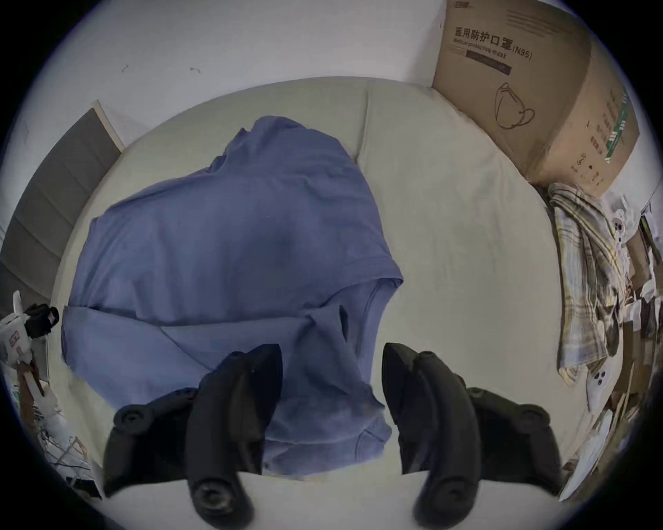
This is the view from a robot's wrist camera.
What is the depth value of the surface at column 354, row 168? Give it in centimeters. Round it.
23
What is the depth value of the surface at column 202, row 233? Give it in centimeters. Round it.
19
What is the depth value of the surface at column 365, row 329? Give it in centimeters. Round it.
15
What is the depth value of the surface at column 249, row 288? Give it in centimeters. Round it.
16
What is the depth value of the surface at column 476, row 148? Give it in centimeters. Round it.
28
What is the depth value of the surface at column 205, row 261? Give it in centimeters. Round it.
18
